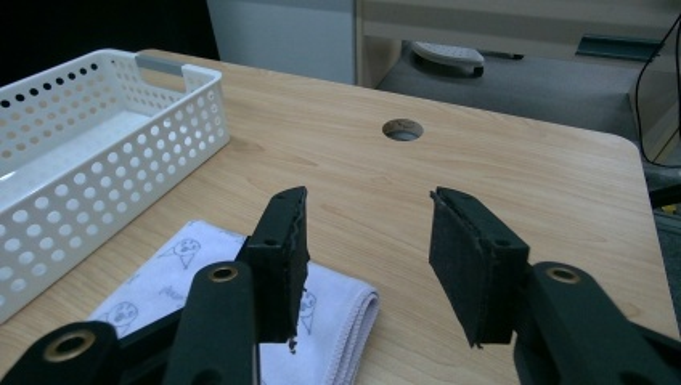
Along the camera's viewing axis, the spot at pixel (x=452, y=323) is 24 cm out.
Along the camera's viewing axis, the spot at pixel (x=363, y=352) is 23 cm out.
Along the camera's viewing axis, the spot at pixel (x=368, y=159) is 38 cm out.
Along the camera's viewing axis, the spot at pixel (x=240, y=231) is 31 cm out.
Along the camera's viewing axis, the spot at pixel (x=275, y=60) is 160 cm out.
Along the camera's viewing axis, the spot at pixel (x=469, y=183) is 35 cm out.
